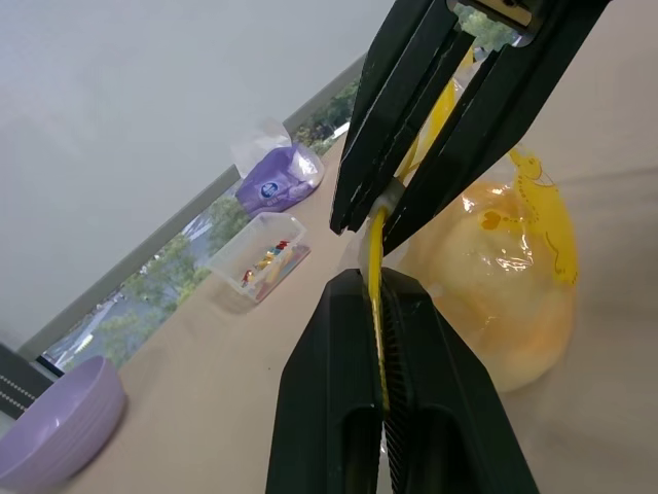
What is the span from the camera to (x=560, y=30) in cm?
8.2

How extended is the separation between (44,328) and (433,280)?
676 millimetres

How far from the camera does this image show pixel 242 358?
336mm

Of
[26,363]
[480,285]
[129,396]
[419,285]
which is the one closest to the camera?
[419,285]

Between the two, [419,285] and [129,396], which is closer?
[419,285]

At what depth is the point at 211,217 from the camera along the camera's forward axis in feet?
2.512

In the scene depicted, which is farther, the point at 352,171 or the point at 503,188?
the point at 503,188

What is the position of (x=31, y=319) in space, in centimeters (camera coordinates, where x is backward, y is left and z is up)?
(-58.6, 44.6, -10.6)

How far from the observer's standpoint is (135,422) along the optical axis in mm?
357

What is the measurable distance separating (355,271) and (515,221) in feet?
0.253

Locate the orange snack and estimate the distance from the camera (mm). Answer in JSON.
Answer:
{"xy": [498, 292], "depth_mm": 136}

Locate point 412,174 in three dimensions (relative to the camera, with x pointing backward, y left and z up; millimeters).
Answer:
(-110, -22, 20)

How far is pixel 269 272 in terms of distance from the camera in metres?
0.401

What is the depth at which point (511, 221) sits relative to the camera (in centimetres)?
13.6

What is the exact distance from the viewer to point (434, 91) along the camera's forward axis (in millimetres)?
90

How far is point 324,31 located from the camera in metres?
0.831

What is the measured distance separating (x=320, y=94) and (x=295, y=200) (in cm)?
37.6

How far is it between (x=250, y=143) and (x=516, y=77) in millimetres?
540

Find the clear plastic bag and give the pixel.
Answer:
(535, 221)
